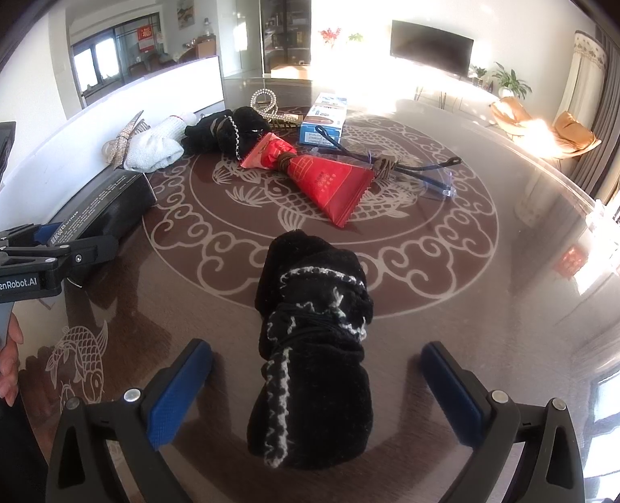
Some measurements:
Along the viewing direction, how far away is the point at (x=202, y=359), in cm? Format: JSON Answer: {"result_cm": 9.6}
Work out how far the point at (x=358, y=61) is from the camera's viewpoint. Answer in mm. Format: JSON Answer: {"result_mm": 2183}
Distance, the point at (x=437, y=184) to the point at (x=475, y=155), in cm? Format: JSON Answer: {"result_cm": 14.6}
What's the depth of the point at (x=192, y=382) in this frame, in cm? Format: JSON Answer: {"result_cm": 8.3}
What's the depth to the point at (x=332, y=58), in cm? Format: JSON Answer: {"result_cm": 229.7}
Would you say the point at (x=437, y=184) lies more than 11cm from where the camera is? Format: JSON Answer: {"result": true}
